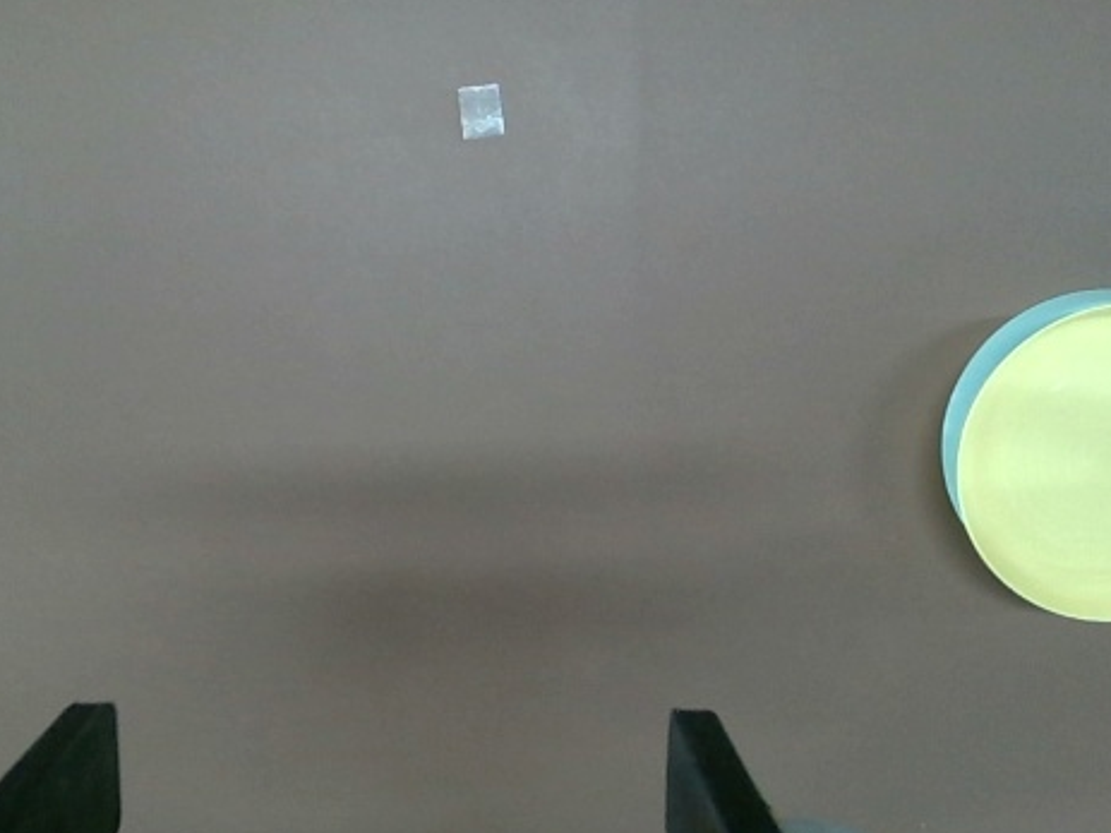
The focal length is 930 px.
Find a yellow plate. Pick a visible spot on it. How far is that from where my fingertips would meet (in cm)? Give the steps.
Where the fingertips would meet: at (395, 729), depth ~ 16.4 cm
Yellow plate: at (1088, 433), depth ~ 55.2 cm
Forward = object depth - fingertip depth = 55.2 - 16.4 = 38.8 cm
Right of the fingertips ~ 39.0 cm
Down from the fingertips ~ -2.9 cm
Total distance = sqrt(forward**2 + right**2 + down**2) = sqrt(38.8**2 + 39.0**2 + (-2.9)**2) = 55.1 cm
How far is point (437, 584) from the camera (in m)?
0.576
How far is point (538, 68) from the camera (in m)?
0.537
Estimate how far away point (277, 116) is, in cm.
54.4
